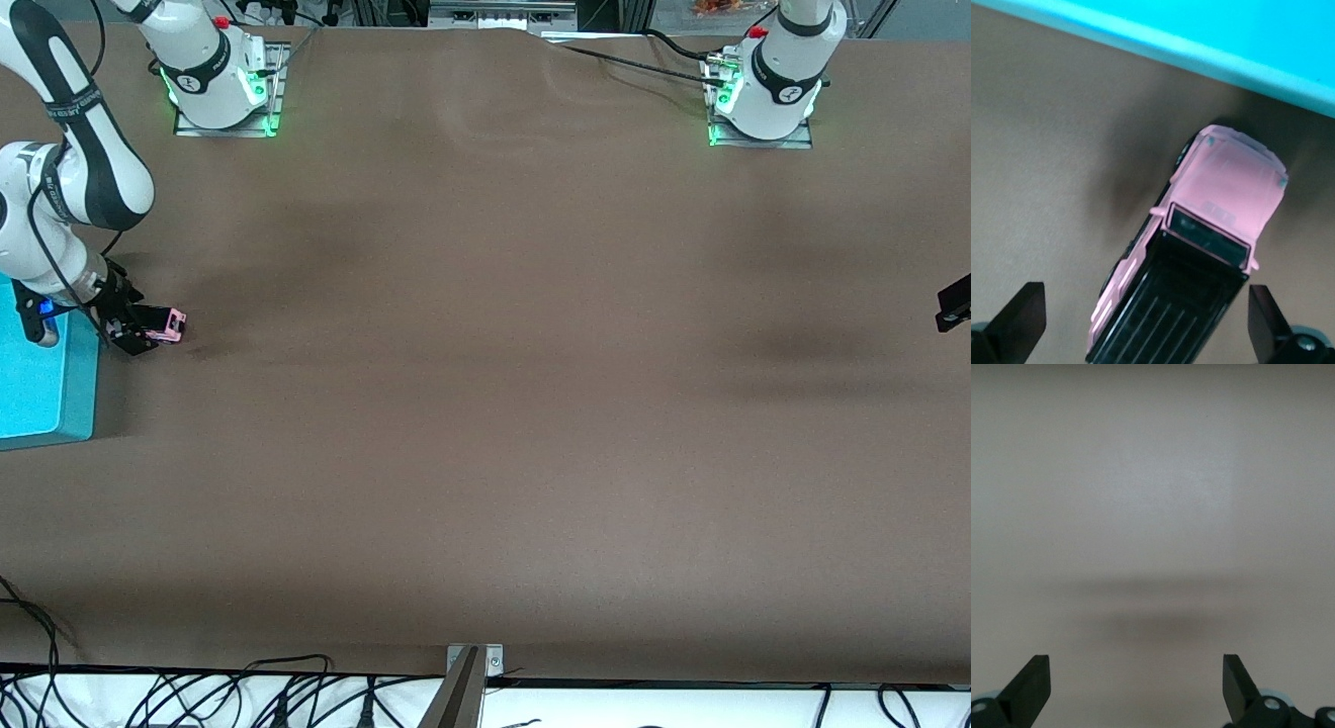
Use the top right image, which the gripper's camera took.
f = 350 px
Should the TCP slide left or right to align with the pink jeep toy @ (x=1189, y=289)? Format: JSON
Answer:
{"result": "right"}
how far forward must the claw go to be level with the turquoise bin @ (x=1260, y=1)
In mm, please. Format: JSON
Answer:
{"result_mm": 30}
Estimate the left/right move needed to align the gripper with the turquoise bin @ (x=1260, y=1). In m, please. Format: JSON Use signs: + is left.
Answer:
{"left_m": -0.06}
